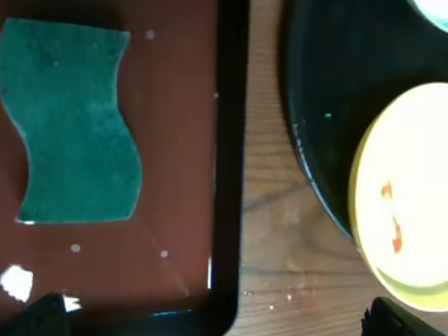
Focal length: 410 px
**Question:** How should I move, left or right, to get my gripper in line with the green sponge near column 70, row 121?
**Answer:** left

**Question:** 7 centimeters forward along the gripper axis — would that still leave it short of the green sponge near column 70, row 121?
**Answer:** yes

